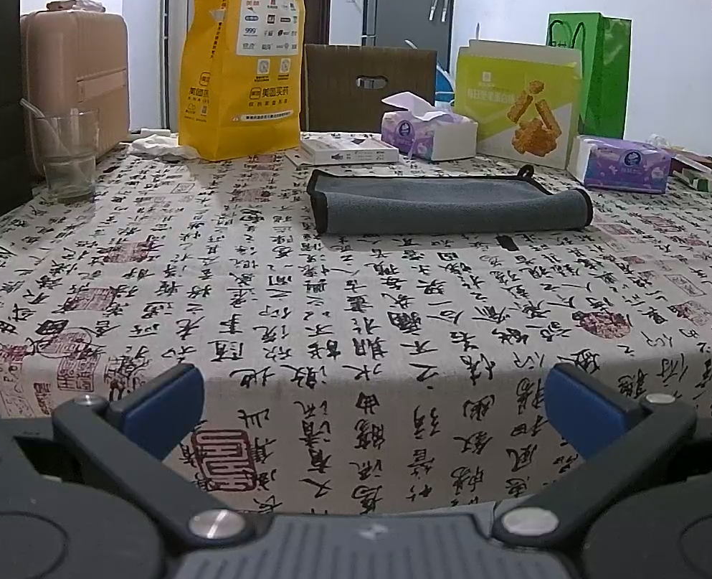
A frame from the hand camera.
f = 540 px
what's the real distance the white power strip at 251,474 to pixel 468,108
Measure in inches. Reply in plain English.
There isn't a white power strip in this view.
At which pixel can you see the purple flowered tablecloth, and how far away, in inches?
I don't see a purple flowered tablecloth.
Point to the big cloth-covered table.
307,304
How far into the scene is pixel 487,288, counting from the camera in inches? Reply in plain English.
About 16 inches.
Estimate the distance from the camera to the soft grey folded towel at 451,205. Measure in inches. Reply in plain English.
Roughly 20 inches from the viewpoint.
